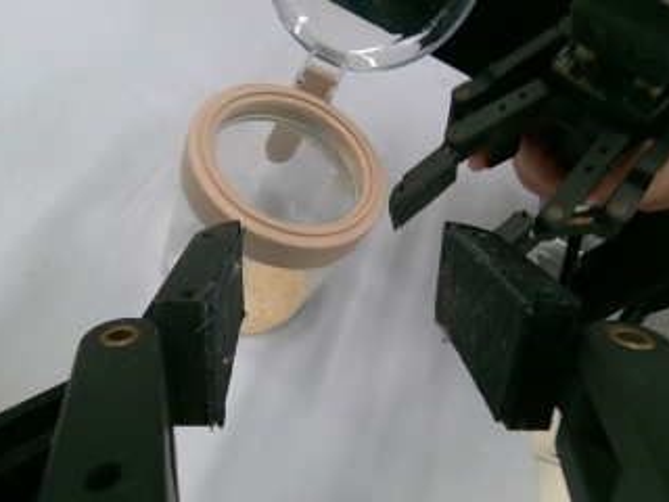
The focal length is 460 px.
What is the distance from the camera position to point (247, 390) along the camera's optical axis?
8.45 inches

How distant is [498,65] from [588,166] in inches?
2.49

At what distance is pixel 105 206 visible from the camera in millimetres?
230

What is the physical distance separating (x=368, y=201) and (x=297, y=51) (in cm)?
23.5

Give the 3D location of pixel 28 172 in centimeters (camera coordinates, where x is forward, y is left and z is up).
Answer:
(22.1, 15.8, 4.1)

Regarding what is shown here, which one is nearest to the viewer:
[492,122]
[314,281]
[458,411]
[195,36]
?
[314,281]

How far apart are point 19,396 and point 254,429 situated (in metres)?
0.100

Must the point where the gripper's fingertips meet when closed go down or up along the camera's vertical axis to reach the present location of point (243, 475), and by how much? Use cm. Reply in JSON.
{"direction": "down", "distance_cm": 9.7}

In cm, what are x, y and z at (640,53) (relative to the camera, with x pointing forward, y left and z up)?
(17.0, -10.9, 7.0)

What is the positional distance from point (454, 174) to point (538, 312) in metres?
0.161

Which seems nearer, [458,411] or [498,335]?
[498,335]

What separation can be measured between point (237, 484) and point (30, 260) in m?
0.140

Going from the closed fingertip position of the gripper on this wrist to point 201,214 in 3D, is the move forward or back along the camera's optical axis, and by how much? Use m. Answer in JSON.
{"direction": "forward", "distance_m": 0.046}

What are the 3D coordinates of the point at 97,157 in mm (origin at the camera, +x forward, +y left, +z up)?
(242, 132, 52)

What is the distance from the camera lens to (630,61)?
7.00 inches

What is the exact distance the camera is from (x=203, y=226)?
162 millimetres

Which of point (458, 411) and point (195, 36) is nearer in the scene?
point (458, 411)

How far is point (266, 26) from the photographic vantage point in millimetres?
362

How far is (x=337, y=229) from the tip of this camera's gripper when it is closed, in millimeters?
53

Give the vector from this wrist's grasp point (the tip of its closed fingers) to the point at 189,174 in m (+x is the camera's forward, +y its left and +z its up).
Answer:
(0.043, 0.051, 0.029)

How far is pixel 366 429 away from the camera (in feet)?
0.755

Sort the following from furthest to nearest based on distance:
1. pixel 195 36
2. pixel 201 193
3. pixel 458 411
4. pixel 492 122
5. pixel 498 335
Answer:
pixel 195 36
pixel 458 411
pixel 492 122
pixel 201 193
pixel 498 335

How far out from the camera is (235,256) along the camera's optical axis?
0.095 m

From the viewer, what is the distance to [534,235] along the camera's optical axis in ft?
0.663

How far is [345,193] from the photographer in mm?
193

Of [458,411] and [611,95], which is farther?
[458,411]
